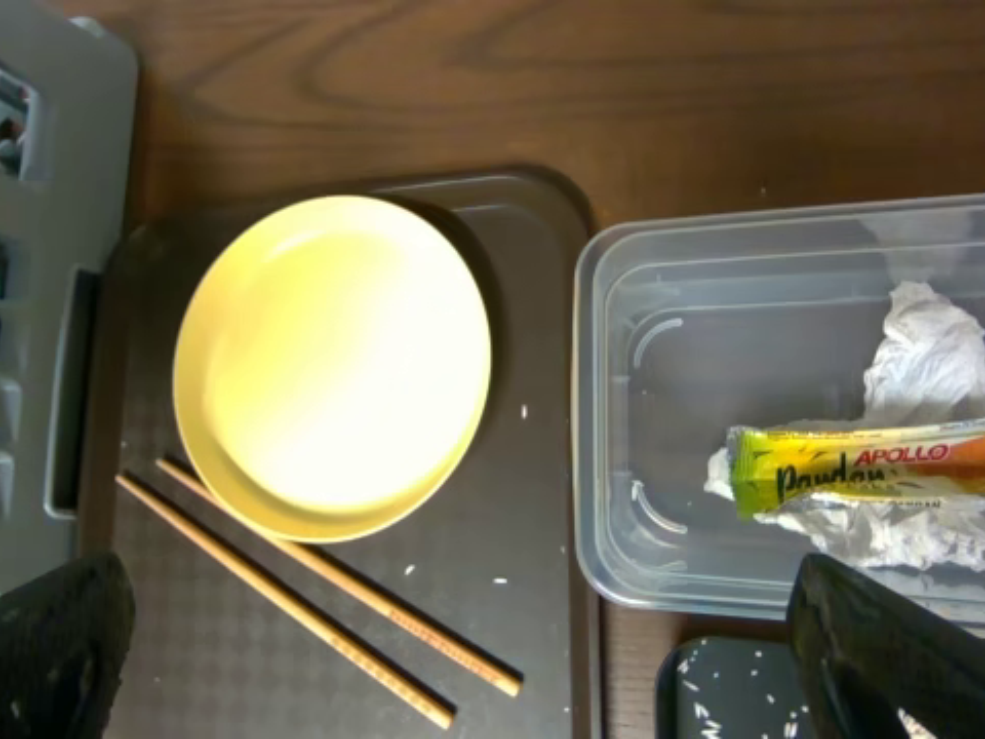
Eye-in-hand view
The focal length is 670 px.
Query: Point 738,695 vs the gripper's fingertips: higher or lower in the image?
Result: Point 738,695 is lower in the image.
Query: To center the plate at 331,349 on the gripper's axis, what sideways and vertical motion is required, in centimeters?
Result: Shift 6.9 centimeters to the left and 7.6 centimeters down.
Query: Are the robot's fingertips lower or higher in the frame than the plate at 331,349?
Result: In the frame, the robot's fingertips appear lower than the plate at 331,349.
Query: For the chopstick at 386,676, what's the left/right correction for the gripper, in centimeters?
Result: Around 3.4 centimeters to the left.
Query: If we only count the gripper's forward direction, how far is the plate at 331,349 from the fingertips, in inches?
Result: That'd be 10.7 inches.
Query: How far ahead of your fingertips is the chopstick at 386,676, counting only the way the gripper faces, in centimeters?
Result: Still 17.0 centimeters.
